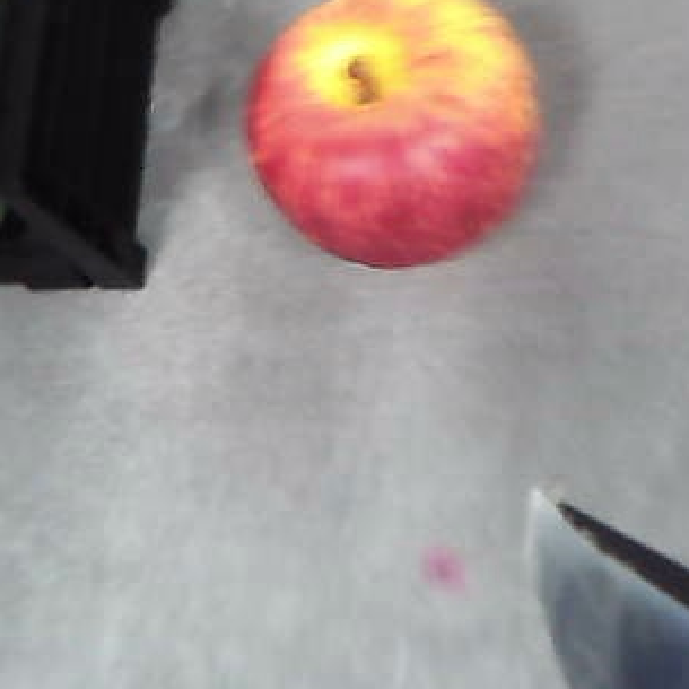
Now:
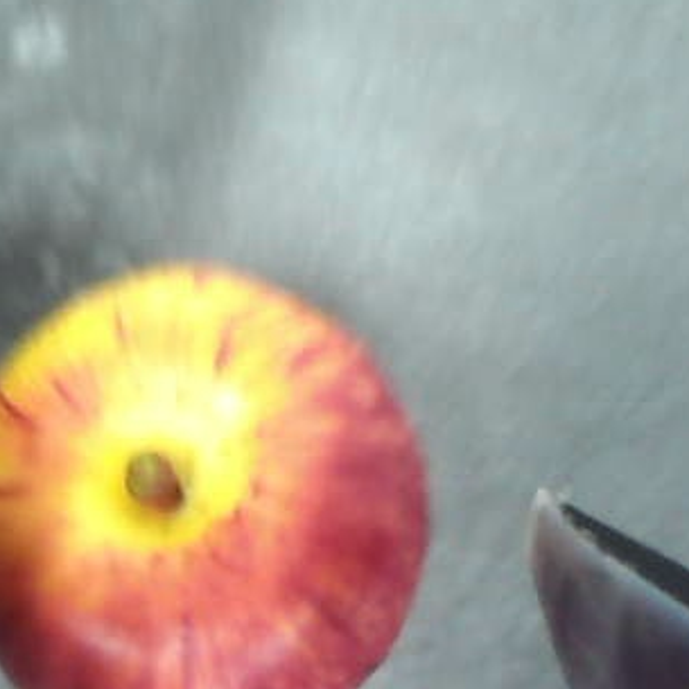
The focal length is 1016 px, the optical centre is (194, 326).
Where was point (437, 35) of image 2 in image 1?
out of view
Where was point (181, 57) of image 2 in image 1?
out of view
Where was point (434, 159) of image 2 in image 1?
out of view
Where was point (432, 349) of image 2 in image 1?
out of view
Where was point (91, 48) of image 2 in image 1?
out of view
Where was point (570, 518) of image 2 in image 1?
on the gripper
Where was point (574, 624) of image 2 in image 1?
on the gripper
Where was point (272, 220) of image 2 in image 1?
out of view
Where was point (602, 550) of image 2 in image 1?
on the gripper
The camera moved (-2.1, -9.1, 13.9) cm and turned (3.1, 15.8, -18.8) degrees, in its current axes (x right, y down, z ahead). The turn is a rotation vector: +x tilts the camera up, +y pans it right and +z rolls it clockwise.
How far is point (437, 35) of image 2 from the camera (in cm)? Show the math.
Match in image 1: out of view, so can't triangulate
Depth: about 24.5 cm
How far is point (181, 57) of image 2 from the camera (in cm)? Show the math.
Match in image 1: out of view, so can't triangulate
Depth: about 24.3 cm
